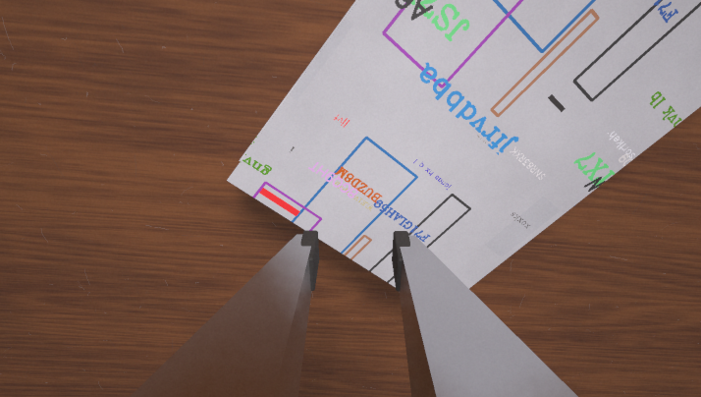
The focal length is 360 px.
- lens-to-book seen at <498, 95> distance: 164 mm.
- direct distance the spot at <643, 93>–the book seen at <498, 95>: 66 mm.
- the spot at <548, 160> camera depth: 180 mm.
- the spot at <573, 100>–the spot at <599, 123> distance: 19 mm.
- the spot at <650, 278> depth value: 254 mm.
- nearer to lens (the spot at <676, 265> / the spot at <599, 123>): The spot at <599, 123>.
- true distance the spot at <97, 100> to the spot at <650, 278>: 361 mm.
